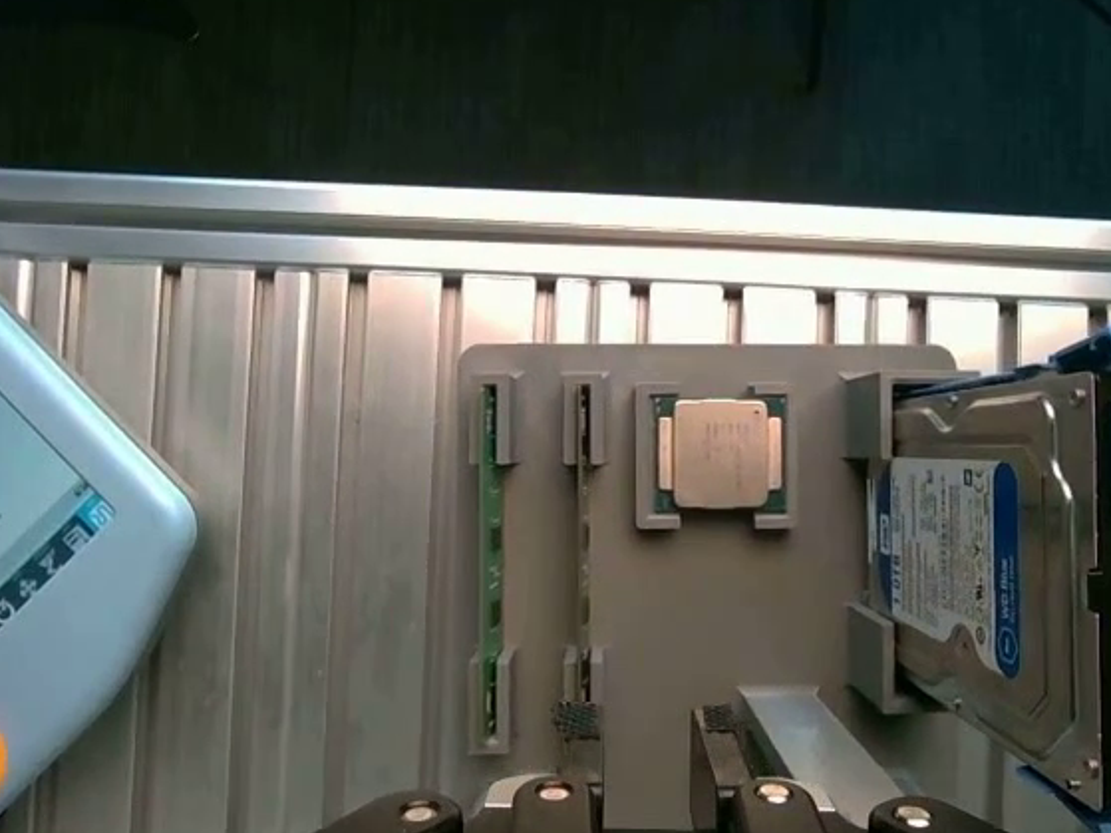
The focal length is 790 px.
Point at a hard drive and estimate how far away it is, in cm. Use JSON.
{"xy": [1034, 595], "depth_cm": 20.0}
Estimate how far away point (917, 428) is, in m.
0.27
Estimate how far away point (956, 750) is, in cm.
32.6
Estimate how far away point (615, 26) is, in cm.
119.6
